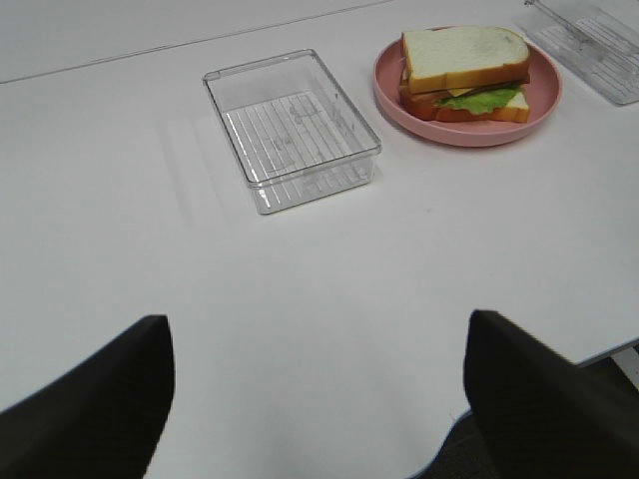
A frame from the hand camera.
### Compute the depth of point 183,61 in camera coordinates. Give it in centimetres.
65.4 centimetres, roughly.

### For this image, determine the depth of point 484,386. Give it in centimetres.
Roughly 10.9 centimetres from the viewpoint.

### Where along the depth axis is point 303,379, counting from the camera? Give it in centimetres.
36.7 centimetres from the camera.

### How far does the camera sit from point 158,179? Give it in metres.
0.510 metres.

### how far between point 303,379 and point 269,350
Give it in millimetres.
I get 35 millimetres.

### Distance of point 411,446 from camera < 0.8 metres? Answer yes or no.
Yes.

